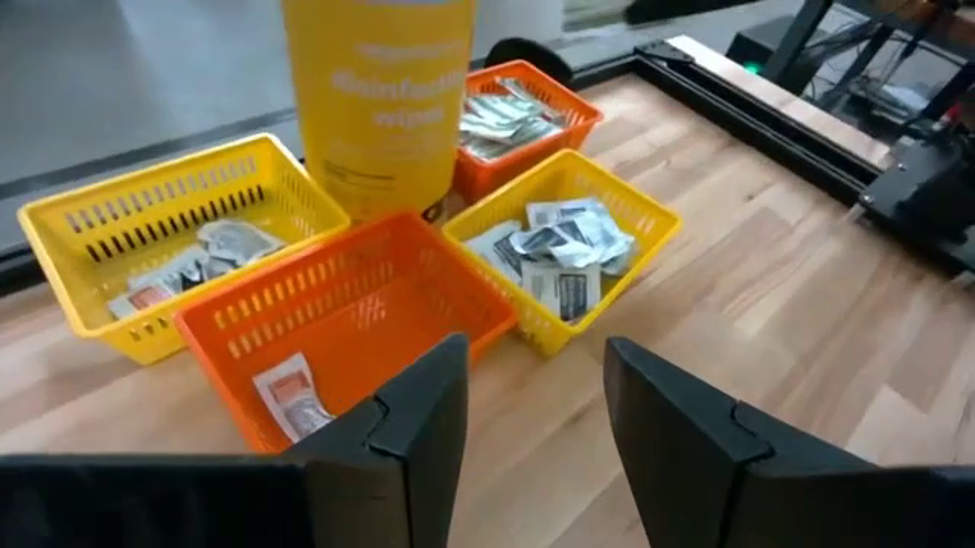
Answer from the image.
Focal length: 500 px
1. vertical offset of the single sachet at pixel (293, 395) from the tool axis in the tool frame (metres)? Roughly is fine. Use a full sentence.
In the tool frame, the vertical correction needed to align with the single sachet at pixel (293, 395) is 0.11 metres down.
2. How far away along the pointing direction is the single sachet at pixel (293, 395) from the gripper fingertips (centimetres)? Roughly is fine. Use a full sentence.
Projected onto the approach axis, the distance from the fingertips to the single sachet at pixel (293, 395) comes to 15 centimetres.
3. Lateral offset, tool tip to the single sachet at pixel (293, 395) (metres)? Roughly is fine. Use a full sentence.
Seen from the wrist camera, the single sachet at pixel (293, 395) is offset from the fingertips by 0.13 metres to the left.
